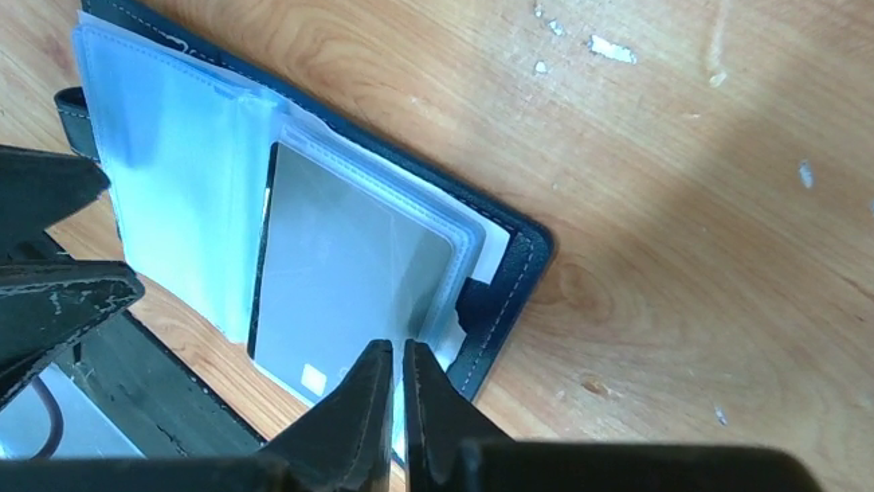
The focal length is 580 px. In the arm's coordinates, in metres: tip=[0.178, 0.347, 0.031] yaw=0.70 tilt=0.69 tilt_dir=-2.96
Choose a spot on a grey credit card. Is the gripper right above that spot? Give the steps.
Grey credit card: pixel (353, 258)
Going straight down, the gripper lands at: (416, 317)
Error right in the picture ~ -0.012 m
Error up in the picture ~ 0.020 m
Picture right, in the arm's axes = (cos(yaw), sin(yaw)) = (cos(0.70), sin(0.70)) = (0.765, 0.644)
Picture up, in the arm's axes = (-sin(yaw), cos(yaw)) = (-0.644, 0.765)
Move = error right * picture right + error up * picture up = -0.012 * (0.765, 0.644) + 0.020 * (-0.644, 0.765) = (-0.022, 0.008) m
Target = tip + move = (0.178, 0.347) + (-0.022, 0.008) = (0.156, 0.355) m
Distance to move = sqrt((-0.022)**2 + 0.008**2) = 0.023 m
Lined up (within 0.02 m)? 0.023 >= 0.02, so no
